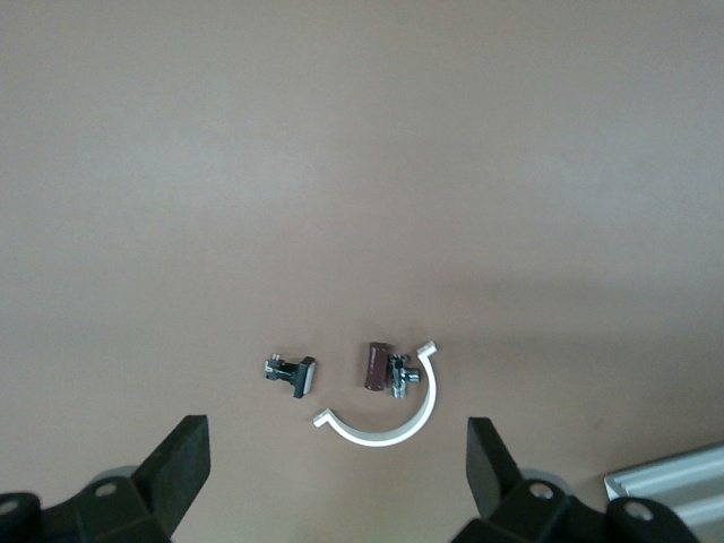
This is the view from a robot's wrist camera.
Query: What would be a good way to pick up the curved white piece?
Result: Grip it gently across its thin band
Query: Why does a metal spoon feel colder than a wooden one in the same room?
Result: Metal conducts heat away from your hand faster than wood does.
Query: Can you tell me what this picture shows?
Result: Two black gripper fingers reach toward a few small parts on a plain beige surface, including a curved white piece, a dark brown block and some dark shiny fittings.
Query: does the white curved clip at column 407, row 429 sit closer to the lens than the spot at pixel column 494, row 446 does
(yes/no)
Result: no
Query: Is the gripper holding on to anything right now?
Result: No, its black fingers are open and nothing is between them.
